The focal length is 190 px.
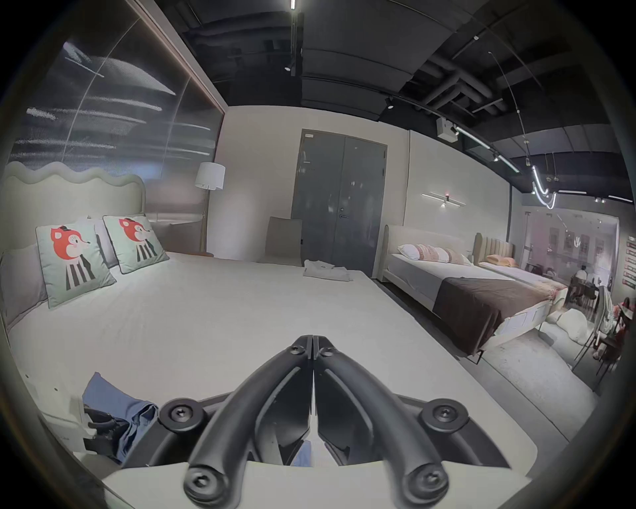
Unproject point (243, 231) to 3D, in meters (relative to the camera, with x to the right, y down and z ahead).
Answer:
(-1.149, -0.377, 2.738)

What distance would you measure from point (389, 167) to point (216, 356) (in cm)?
333.3

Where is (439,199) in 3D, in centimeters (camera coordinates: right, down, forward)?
(228.4, -104.5, 297.0)

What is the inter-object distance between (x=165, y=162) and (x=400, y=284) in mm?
3240

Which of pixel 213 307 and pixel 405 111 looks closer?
pixel 213 307

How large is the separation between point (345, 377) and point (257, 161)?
309.2cm

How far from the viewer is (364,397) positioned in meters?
0.057

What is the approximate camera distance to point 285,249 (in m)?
1.991

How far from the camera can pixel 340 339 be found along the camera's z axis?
0.540 m

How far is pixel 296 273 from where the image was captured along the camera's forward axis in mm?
1173

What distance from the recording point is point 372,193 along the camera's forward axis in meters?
2.879

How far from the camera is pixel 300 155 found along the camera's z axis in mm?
2654

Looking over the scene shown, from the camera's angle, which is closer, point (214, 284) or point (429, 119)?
point (214, 284)

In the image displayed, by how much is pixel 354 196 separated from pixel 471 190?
2755 mm

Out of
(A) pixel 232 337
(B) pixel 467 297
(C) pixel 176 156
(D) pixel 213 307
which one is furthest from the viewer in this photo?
(C) pixel 176 156

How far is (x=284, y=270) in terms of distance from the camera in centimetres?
121.2

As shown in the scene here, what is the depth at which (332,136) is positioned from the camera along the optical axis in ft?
8.656

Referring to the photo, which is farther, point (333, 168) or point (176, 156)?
point (333, 168)

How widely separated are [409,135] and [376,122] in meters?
0.667

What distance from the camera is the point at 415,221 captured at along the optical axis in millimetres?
2995

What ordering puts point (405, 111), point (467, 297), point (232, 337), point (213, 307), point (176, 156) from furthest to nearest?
point (405, 111) → point (176, 156) → point (467, 297) → point (213, 307) → point (232, 337)

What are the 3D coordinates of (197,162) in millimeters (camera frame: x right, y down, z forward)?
(-1684, -1296, 2079)

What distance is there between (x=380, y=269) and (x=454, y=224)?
1867 millimetres
